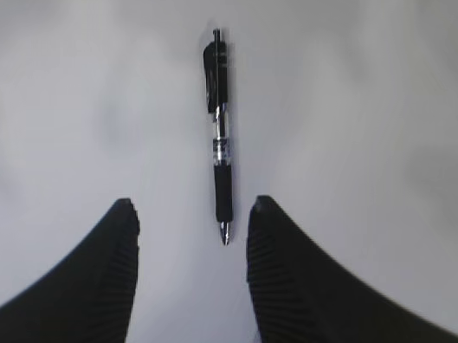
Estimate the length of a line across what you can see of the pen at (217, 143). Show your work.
True size ≈ 14.2 cm
Edge pixels: (214, 30), (221, 239)
Apparent size = sqrt((221 - 214)^2 + (239 - 30)^2) = 209 px
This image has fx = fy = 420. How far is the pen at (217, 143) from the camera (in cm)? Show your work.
Depth = focal length * true size / apparent size = 420 * 14.2 / 209 = 28.5 cm
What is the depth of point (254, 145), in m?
0.290
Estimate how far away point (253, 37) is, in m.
0.293
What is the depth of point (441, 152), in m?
0.277
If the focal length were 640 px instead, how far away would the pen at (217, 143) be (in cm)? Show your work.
Depth = focal length * true size / apparent size = 640 * 14.2 / 209 = 43.5 cm
